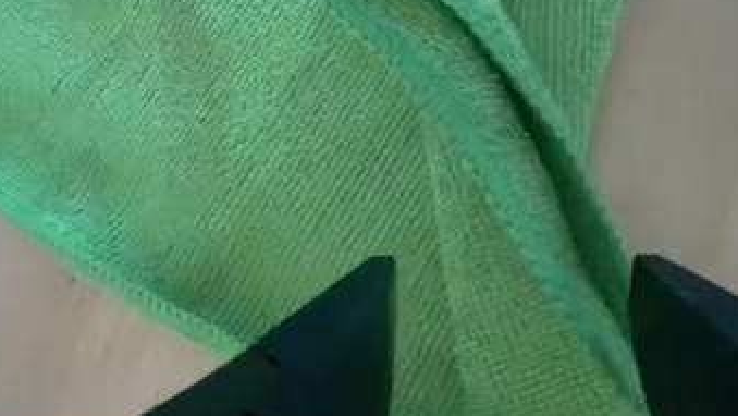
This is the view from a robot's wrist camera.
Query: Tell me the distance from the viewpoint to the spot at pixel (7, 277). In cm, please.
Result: 20.7 cm
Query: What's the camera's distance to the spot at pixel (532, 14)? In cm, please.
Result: 15.2 cm
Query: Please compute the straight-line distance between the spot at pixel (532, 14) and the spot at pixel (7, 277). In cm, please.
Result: 15.9 cm
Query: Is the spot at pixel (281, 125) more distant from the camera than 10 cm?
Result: yep
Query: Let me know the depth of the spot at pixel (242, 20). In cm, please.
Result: 18.9 cm
